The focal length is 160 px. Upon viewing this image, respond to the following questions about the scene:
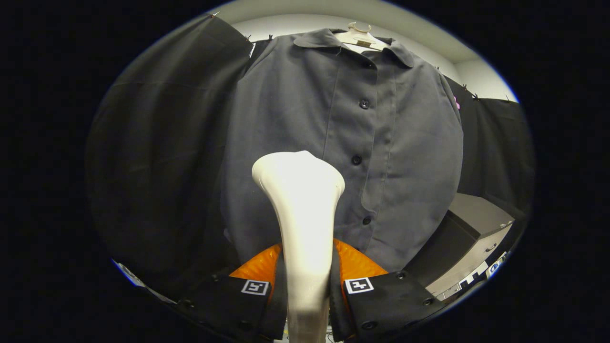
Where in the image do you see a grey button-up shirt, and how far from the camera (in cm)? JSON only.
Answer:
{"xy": [381, 143], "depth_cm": 22.7}

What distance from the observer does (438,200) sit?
0.739 ft

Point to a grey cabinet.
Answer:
(476, 228)

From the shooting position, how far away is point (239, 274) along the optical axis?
7.6cm

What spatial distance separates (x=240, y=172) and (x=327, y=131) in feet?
0.499

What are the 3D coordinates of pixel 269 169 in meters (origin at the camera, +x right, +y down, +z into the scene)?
(-0.034, -0.008, 0.131)

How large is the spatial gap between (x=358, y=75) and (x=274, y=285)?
325 millimetres

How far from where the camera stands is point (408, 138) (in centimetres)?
22.2

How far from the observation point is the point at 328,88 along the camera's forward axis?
216 mm

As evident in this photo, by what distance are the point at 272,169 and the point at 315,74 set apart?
21.5cm

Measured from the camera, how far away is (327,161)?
9.36 inches

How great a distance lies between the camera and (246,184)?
0.744 ft

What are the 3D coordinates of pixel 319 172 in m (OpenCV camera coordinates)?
(0.009, -0.005, 0.135)

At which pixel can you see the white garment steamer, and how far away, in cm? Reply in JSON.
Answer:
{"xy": [302, 209], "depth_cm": 11.6}

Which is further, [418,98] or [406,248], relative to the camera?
[406,248]

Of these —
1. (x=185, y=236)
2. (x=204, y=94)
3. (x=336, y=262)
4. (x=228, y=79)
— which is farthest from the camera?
(x=228, y=79)

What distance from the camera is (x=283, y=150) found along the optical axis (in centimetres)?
23.4

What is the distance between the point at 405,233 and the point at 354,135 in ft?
0.787

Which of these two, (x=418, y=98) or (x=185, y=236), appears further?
(x=185, y=236)

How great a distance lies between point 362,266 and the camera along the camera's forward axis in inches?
3.46

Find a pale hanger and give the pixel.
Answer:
(358, 37)
